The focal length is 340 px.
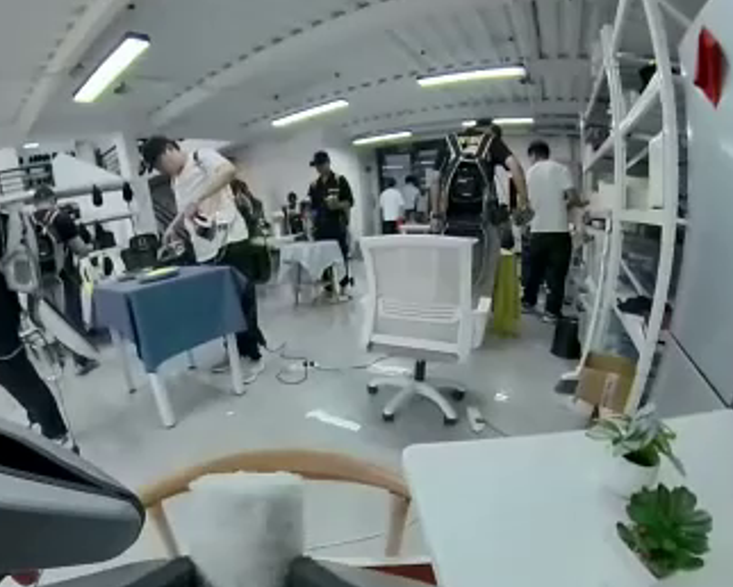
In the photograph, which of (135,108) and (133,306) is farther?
(135,108)

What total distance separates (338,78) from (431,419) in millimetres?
4657

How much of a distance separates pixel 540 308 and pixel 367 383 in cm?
249.0

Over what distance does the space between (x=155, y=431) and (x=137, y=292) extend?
808mm

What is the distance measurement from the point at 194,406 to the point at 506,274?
256.0cm

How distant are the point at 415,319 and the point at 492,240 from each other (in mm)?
1118

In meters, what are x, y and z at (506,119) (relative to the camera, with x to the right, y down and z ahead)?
(2.327, -2.818, 5.767)

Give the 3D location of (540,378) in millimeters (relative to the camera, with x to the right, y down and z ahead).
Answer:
(1128, 481, 2206)

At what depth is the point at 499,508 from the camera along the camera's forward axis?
0.288m

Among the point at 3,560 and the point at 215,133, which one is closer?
the point at 3,560

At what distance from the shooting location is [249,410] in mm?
1767

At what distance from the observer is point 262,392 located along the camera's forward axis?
1.984m

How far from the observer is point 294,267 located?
3.693 meters

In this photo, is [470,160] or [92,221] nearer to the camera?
[470,160]

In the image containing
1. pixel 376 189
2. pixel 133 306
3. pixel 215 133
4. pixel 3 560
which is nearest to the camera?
pixel 3 560

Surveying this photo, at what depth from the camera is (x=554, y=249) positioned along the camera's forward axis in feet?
11.393

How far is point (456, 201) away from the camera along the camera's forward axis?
2.415 meters

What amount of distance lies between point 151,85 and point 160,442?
4.062 meters

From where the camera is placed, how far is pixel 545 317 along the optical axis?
352.5cm

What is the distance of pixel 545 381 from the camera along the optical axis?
7.134 feet

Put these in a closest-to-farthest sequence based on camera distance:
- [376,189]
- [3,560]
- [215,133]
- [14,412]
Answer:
1. [3,560]
2. [14,412]
3. [215,133]
4. [376,189]

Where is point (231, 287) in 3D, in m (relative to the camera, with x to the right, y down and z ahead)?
(-0.697, -0.052, 1.750)

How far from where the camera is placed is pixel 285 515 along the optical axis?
0.272 feet
